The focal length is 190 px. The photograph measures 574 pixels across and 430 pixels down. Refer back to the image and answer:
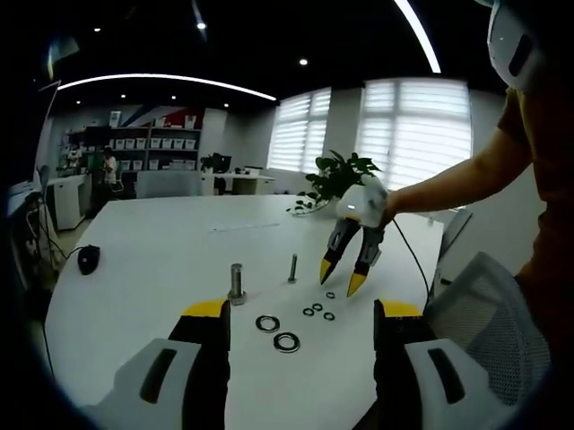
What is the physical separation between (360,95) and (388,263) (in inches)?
112.59

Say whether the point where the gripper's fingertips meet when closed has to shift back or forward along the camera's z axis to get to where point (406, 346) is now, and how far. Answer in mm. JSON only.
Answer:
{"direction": "back", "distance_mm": 58}

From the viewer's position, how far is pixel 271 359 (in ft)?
0.61

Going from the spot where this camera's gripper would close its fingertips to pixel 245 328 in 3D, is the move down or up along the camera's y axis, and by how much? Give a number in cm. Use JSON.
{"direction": "down", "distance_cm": 9.4}

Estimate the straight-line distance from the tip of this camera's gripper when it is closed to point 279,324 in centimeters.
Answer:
16.8

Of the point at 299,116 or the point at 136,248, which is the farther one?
the point at 299,116

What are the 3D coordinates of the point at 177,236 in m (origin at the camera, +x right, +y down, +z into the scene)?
(-0.344, 0.045, 0.472)

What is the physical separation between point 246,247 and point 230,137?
17.546 feet

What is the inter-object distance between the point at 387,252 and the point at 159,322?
68.3cm

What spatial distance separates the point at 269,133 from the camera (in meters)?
4.21

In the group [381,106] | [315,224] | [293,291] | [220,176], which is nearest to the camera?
[293,291]

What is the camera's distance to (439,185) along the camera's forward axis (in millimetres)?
283

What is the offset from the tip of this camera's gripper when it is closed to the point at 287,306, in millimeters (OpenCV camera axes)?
(-17, 86, 179)

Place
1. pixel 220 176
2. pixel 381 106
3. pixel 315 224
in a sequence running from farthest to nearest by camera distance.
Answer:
1. pixel 220 176
2. pixel 381 106
3. pixel 315 224

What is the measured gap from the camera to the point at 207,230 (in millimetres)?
559

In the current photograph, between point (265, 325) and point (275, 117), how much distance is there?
4611 mm

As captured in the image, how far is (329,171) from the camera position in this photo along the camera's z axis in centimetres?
100.2

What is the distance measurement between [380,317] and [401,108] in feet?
9.21

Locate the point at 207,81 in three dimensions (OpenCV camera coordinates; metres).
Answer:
(-1.826, -2.897, 2.827)

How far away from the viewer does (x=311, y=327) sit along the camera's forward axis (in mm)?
255

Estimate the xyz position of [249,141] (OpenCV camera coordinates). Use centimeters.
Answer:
(-127.0, -217.8, 482.6)

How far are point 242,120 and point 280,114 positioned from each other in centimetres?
170.6

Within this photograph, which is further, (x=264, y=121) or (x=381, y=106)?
(x=264, y=121)

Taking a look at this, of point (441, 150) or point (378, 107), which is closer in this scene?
point (441, 150)

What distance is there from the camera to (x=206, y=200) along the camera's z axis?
976mm

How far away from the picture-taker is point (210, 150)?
4.51 m

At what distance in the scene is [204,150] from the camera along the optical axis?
14.440 feet
